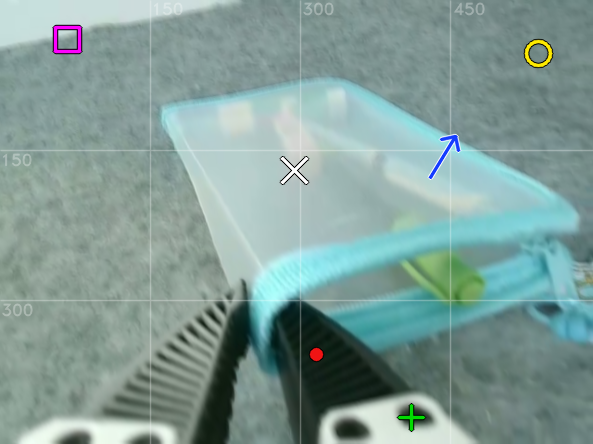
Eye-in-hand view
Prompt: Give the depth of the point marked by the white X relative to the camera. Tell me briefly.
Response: 217 millimeters from the camera.

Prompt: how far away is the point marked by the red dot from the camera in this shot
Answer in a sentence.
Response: I'd estimate 96 millimeters.

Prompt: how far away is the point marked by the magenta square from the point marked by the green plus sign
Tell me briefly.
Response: Roughly 360 millimeters.

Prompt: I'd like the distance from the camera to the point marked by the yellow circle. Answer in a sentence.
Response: The depth is 247 millimeters.

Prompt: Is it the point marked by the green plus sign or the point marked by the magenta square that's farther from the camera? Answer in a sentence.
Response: The point marked by the magenta square sits farther back.

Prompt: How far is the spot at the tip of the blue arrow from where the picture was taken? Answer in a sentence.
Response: The depth is 227 millimeters.

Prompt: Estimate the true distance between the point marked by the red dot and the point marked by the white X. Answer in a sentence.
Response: They're about 135 millimeters apart.

